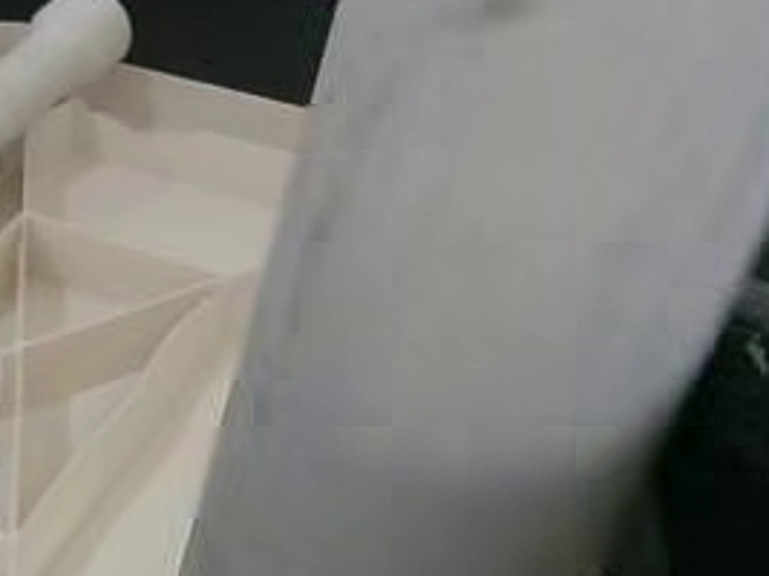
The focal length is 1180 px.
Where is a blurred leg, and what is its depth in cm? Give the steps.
Pixel: (551, 228)
Endpoints: (327, 53), (753, 258)
Span in pixels = sqrt((753 - 327)^2 + (258 - 53)^2) = 473 px
Actual span ≈ 3.0 cm
Distance from the camera = focal length * actual span / span in pixels = 1180 * 3.0 / 473 = 7.5 cm
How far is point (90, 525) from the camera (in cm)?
37.8
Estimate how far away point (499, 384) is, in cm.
7.3
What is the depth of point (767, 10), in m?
0.064
